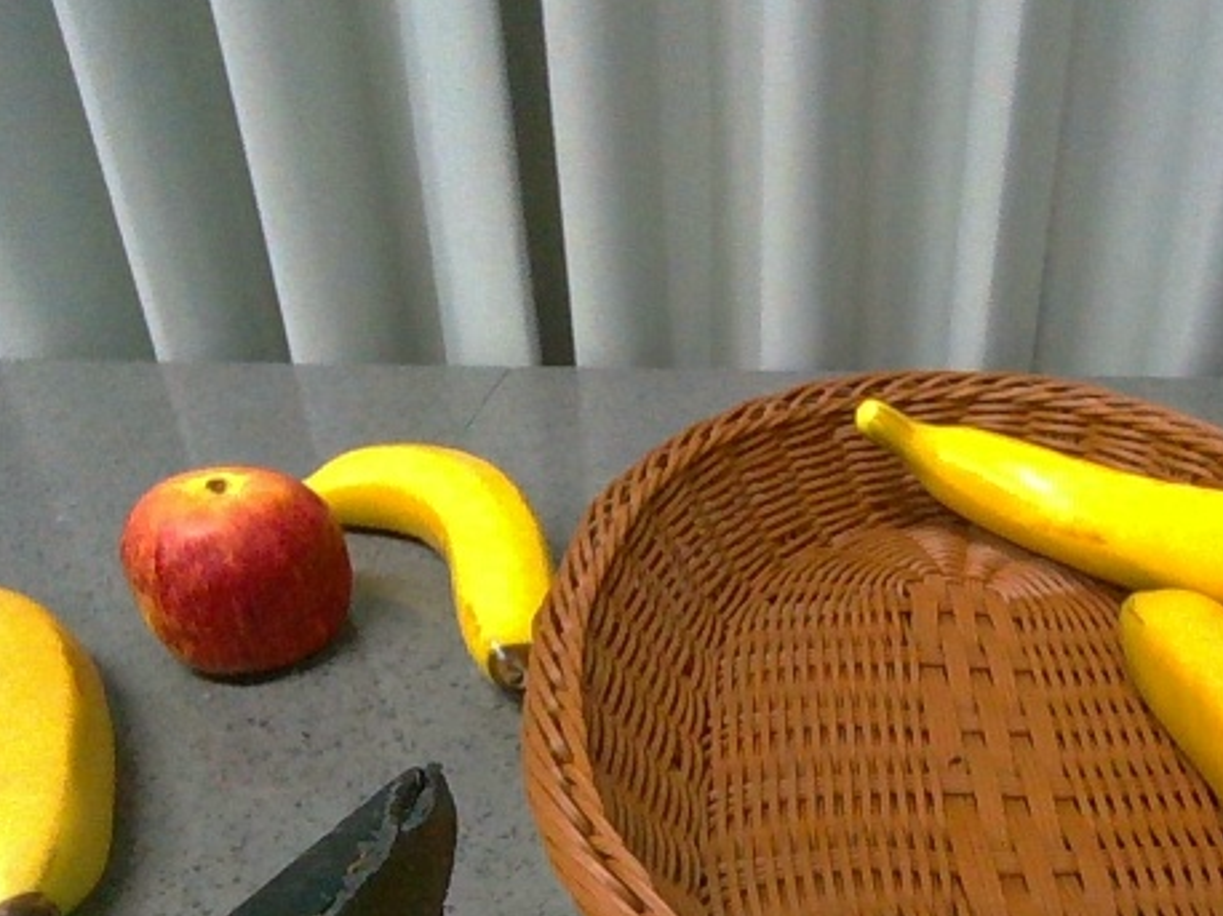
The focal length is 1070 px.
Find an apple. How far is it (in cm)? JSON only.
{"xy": [233, 551], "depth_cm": 34.8}
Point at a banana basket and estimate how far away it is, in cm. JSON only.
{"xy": [866, 805], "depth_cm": 30.4}
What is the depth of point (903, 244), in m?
0.649
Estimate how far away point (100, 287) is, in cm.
65.3
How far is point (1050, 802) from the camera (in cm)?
30.5
